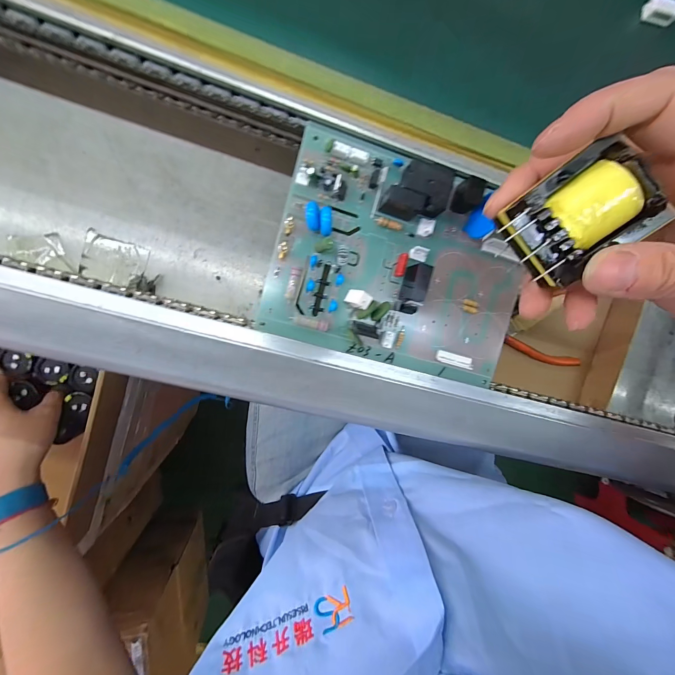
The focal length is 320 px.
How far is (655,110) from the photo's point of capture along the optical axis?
0.106m

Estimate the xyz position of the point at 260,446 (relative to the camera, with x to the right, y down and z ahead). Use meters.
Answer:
(-0.094, 0.132, 0.381)

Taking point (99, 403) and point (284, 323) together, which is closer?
point (284, 323)

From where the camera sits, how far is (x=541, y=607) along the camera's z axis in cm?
17.0

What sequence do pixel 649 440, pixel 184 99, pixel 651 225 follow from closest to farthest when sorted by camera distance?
pixel 651 225 < pixel 184 99 < pixel 649 440

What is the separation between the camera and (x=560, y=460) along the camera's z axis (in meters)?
0.256

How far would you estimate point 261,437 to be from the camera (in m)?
0.380

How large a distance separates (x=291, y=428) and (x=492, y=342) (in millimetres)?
234

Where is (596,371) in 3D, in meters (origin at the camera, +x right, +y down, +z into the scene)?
(0.303, 0.040, 0.369)

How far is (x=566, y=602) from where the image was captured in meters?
0.169

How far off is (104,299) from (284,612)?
0.756ft

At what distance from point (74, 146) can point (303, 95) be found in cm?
22.7

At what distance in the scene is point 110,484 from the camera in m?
0.455

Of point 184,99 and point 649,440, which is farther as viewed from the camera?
point 649,440

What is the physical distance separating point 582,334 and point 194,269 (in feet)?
1.475

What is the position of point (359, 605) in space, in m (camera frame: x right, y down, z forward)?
(0.013, 0.164, 0.193)

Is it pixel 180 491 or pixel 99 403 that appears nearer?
pixel 99 403

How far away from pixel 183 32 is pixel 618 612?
1.297ft

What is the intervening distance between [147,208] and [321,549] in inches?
12.75

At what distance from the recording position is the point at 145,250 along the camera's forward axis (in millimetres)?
296

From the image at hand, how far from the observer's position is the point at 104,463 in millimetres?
419

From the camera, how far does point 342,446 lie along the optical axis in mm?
360

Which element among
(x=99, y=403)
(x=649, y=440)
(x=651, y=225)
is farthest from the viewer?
(x=99, y=403)
